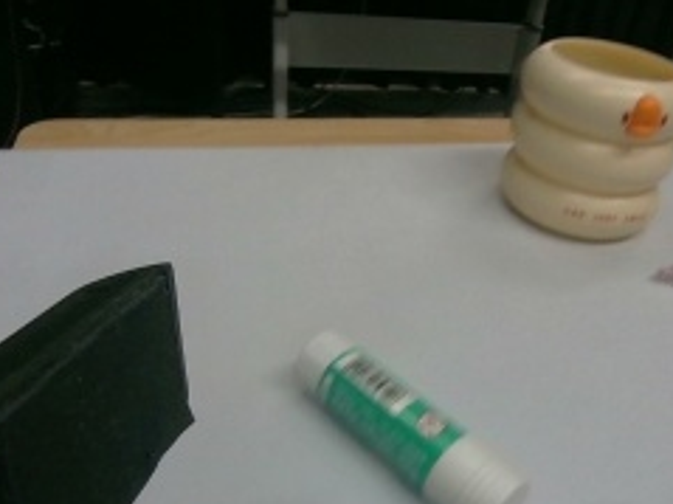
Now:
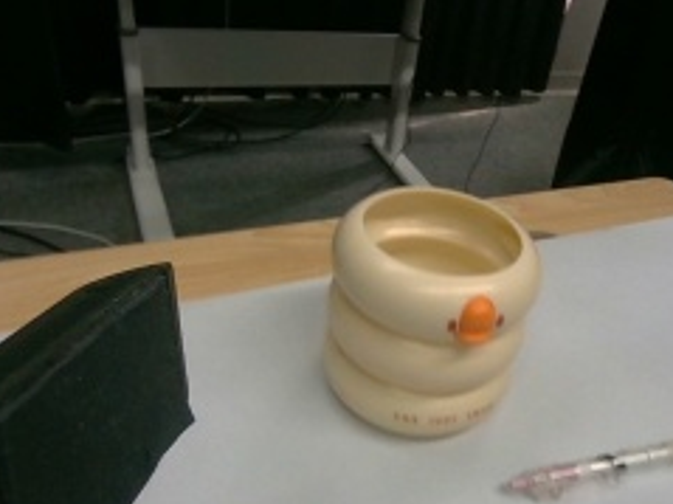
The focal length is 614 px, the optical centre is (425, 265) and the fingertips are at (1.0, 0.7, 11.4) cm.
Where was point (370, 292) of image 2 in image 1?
[555, 98]
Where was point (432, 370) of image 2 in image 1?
[603, 164]
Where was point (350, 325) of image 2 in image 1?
[533, 132]
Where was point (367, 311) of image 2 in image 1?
[550, 115]
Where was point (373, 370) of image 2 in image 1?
[549, 171]
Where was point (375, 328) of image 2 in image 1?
[556, 129]
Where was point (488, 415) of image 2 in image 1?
[639, 232]
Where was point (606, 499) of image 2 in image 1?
out of view
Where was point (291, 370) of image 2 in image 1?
[469, 194]
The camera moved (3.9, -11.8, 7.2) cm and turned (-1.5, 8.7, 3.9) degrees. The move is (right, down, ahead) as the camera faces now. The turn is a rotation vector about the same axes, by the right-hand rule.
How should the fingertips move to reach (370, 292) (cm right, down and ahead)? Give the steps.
Same point in image 1: (555, 98)
Lens distortion: small
Corrected for the turn = (555, 98) rotated by (1.5, -8.7, -3.9) degrees = (449, 79)
Disparity in y = 79 - 292 = -213 px
Pixels from centre = 79 - 265 = -186 px
Depth = (focal length · move down - pixels from centre · move ahead) / disparity = (614 · (-11.8) - (-186) · 7.2) / (-213) = (-7245.2 - (-1339.2)) / (-213) = -5906 / (-213) = 27.7 cm
Right of the camera = (x - centre x) · depth / focal length = (370 - 425) · 27.7 / 614 = -2.5 cm
Down from the camera = (y - centre y) · depth / focal length = (292 - 265) · 27.7 / 614 = 1.2 cm
From the fingertips = (right, down, depth) - fingertips = (-2.5, 1.2, 27.7) - (1.0, 0.7, 11.4) = (-3.5, 0.5, 16.3) cm
Would the fingertips close on that exact spot? no
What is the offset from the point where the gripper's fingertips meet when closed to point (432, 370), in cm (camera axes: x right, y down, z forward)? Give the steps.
Same point in image 1: (603, 164)
Lens distortion: small
Corrected for the turn = (603, 164) rotated by (1.5, -8.7, -3.9) degrees = (499, 142)
Disparity in y = 142 - 370 = -228 px
Pixels from centre = 142 - 265 = -123 px
Depth = (focal length · move down - pixels from centre · move ahead) / disparity = (614 · (-11.8) - (-123) · 7.2) / (-228) = (-7245.2 - (-885.6)) / (-228) = -6359.6 / (-228) = 27.9 cm
Right of the camera = (x - centre x) · depth / focal length = (432 - 425) · 27.9 / 614 = 0.3 cm
Down from the camera = (y - centre y) · depth / focal length = (370 - 265) · 27.9 / 614 = 4.8 cm
From the fingertips = (right, down, depth) - fingertips = (0.3, 4.8, 27.9) - (1.0, 0.7, 11.4) = (-0.7, 4.1, 16.5) cm
Would the fingertips close on that exact spot? no
